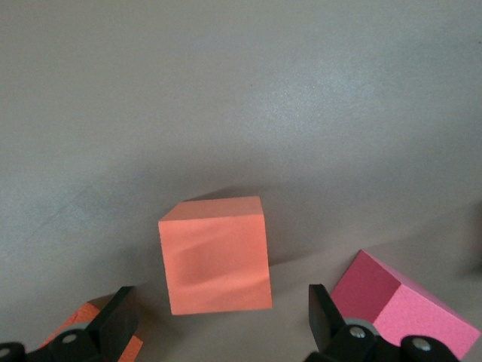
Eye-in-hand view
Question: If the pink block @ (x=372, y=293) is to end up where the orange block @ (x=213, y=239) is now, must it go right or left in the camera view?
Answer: left

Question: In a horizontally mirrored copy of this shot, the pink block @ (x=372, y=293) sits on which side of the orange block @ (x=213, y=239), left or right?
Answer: left

